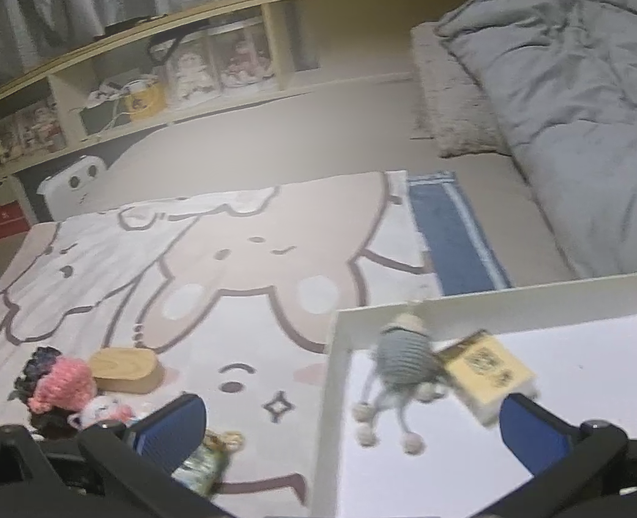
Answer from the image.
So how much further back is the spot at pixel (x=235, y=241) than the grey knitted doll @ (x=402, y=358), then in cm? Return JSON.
{"value_cm": 28.3}
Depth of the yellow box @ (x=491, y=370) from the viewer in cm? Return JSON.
{"value_cm": 33.6}
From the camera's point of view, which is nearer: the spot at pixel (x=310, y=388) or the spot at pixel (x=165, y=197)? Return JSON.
{"value": "spot at pixel (x=310, y=388)"}
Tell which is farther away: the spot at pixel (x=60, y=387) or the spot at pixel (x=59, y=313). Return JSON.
{"value": "spot at pixel (x=59, y=313)"}
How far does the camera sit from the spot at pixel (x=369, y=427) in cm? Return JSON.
{"value_cm": 34.3}
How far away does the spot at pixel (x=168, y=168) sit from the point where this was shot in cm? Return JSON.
{"value_cm": 95.4}
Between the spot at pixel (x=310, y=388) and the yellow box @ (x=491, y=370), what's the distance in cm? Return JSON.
{"value_cm": 16.4}
